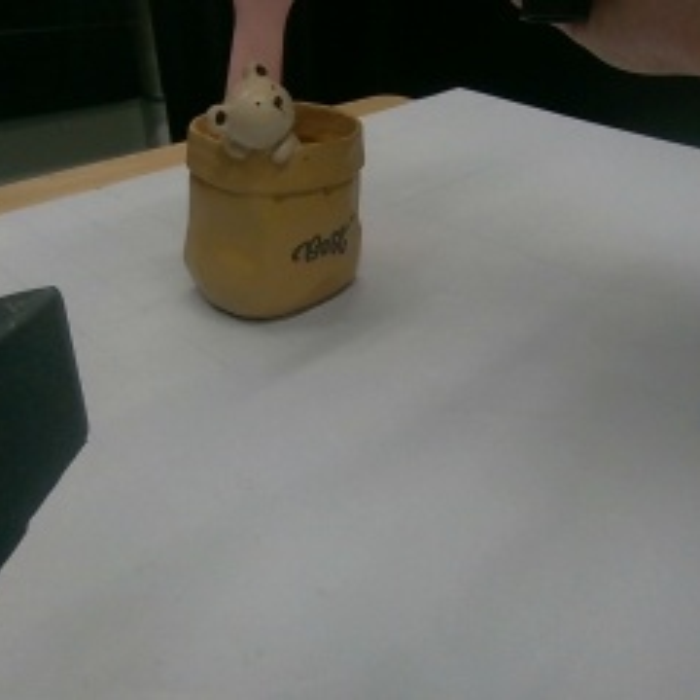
**How far should the jaws open to grab the pot?
(A) 0.04 m
(B) 0.02 m
(C) 0.07 m**
C

**Range to the pot?
(A) 0.18 m
(B) 0.26 m
(C) 0.12 m**
B

